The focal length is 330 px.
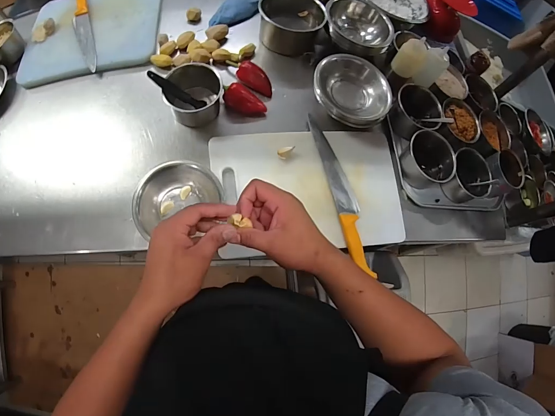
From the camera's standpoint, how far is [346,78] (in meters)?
0.722

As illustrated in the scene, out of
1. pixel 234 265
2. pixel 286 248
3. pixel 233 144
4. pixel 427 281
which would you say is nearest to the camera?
pixel 286 248

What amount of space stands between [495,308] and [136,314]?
2.058 meters

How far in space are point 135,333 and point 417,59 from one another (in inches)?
29.81

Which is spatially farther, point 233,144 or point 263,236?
point 233,144

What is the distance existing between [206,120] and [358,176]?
34.8 centimetres

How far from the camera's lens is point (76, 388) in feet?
0.938

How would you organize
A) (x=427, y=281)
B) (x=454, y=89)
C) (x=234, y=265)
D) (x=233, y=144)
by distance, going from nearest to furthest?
(x=233, y=144) → (x=454, y=89) → (x=234, y=265) → (x=427, y=281)

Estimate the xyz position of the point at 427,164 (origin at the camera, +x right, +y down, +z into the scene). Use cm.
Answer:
(35.7, -11.1, 72.8)

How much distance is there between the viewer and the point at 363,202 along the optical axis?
69.2cm

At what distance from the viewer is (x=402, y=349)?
37.8 centimetres

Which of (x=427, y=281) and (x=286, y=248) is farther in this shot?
(x=427, y=281)

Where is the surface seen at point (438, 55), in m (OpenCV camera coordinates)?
(0.368, -0.349, 0.627)

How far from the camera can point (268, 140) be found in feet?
2.246

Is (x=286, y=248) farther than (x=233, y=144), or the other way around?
(x=233, y=144)

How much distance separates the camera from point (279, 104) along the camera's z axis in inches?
28.88

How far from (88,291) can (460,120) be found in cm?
163.2

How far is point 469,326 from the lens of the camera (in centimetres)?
158.9

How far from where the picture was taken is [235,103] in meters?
0.689

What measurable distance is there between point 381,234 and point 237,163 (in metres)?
0.337

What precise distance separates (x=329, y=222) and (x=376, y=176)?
154 millimetres

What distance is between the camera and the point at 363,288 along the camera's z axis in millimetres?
421

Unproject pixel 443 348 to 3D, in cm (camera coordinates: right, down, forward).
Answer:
(23.0, 17.6, 37.8)
